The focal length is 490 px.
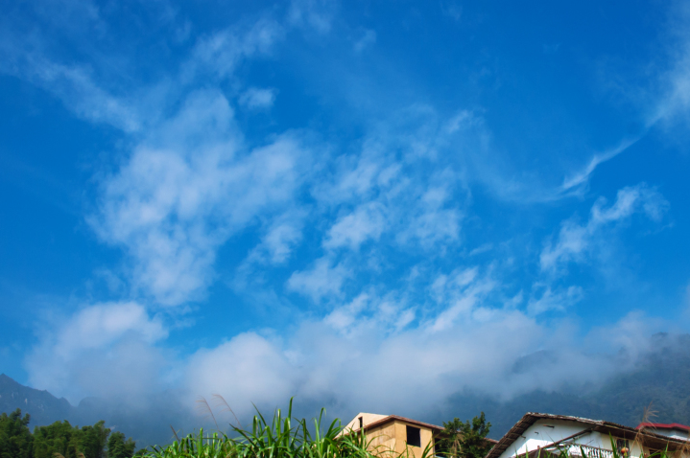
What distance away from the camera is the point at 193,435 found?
713cm

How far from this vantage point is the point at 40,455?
213 feet

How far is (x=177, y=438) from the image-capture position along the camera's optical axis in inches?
282

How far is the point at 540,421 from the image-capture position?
28572mm

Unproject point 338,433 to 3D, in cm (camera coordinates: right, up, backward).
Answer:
(-7, -268, -618)

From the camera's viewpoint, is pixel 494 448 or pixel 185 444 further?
pixel 494 448

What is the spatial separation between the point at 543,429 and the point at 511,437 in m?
2.72

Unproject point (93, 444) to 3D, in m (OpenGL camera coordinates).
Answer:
(-32.42, -28.62, -66.05)

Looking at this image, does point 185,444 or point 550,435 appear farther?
point 550,435

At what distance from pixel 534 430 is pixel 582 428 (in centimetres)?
402

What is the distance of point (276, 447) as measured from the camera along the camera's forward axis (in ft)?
18.6

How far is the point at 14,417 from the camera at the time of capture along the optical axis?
7576cm

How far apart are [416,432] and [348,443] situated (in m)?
32.5

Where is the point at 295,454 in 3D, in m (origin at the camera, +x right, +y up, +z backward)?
(-0.57, -2.73, -5.73)

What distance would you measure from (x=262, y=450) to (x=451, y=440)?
8.34ft

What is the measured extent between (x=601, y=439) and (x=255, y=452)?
26322 millimetres

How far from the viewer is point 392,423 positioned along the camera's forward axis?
33573mm

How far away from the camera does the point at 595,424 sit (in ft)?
79.0

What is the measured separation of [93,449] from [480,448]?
52405 millimetres

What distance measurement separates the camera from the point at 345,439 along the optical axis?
578 centimetres
